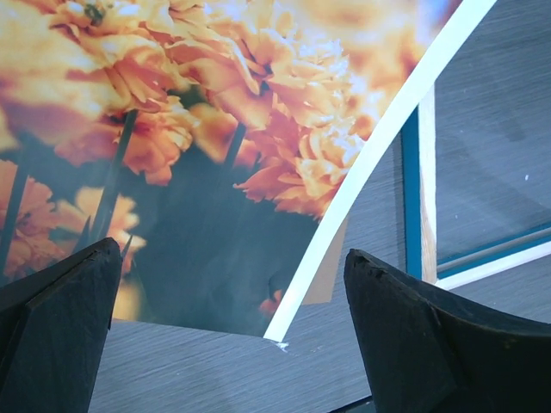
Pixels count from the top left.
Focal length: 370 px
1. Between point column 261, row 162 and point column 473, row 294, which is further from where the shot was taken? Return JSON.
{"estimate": "point column 473, row 294"}
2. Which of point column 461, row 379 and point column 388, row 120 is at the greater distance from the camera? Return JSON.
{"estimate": "point column 388, row 120"}
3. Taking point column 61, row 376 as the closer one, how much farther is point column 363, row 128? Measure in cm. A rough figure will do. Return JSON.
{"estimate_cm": 16}
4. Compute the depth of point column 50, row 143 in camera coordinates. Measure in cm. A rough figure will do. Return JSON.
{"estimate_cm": 21}
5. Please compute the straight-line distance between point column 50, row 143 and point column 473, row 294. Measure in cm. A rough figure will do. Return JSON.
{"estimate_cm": 40}
